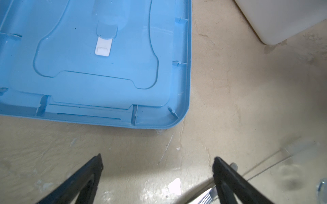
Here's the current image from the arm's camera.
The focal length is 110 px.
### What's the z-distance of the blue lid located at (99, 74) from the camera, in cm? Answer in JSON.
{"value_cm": 15.2}

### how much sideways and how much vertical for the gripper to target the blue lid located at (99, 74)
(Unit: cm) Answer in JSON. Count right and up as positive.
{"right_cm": -7.5, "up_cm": 4.6}

